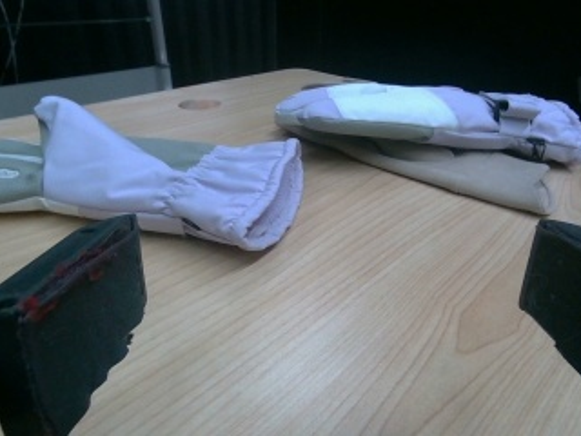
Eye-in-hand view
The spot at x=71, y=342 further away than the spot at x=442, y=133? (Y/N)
N.
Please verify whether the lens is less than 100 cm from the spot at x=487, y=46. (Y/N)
Y.
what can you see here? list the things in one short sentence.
there are some padded lavender, grey and beige gloves, a light wooden table, a grey metal frame behind it and dark gripper jaws.
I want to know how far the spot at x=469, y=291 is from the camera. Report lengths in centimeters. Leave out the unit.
19.6
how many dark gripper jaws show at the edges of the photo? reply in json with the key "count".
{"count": 2}
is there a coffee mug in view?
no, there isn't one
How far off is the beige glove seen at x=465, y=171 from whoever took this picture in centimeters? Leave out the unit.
30.1
